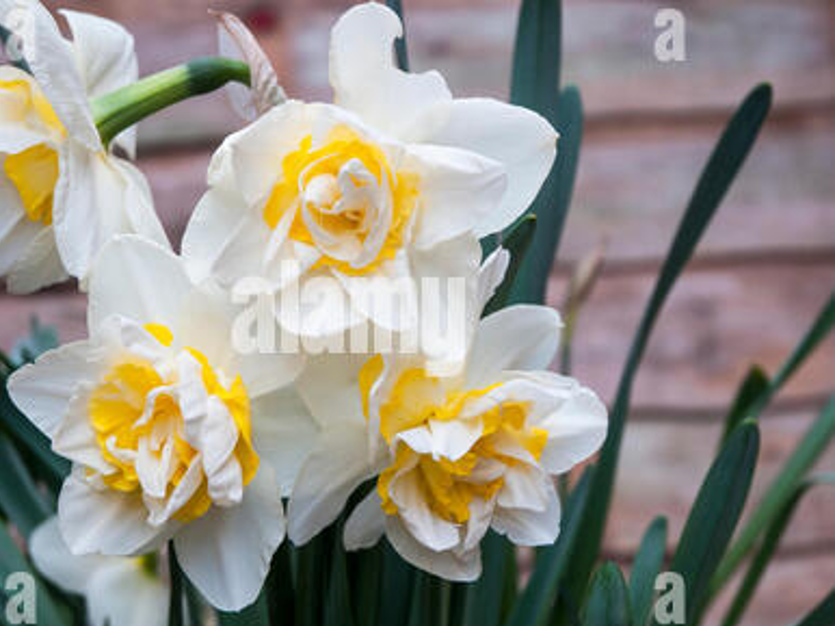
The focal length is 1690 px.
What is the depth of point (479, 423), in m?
0.361
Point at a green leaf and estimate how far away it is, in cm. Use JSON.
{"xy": [667, 280], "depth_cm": 51.0}
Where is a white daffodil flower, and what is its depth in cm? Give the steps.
Position in the image: (169, 427)
Endpoints: (100, 254), (239, 605)
Apparent span = sqrt((239 - 100)^2 + (605 - 254)^2) = 378 px
Physical span: about 8.1 cm
Distance from the camera = focal length * physical span / apparent span = 1690 * 8.1 / 378 = 36.2 cm
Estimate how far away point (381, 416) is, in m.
0.358
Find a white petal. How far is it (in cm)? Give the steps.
Position in the image: (496, 144)
Endpoints: (444, 102), (539, 187)
Apparent span = sqrt((539 - 444)^2 + (187 - 102)^2) = 127 px
Physical span: about 2.8 cm
Distance from the camera = focal length * physical span / apparent span = 1690 * 2.8 / 127 = 37.3 cm
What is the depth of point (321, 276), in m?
0.353
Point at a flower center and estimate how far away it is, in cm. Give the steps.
Position in the image: (161, 425)
Endpoints: (100, 382), (245, 484)
Apparent span = sqrt((245 - 100)^2 + (484 - 382)^2) = 177 px
Physical span: about 3.8 cm
Distance from the camera = focal length * physical span / apparent span = 1690 * 3.8 / 177 = 36.3 cm
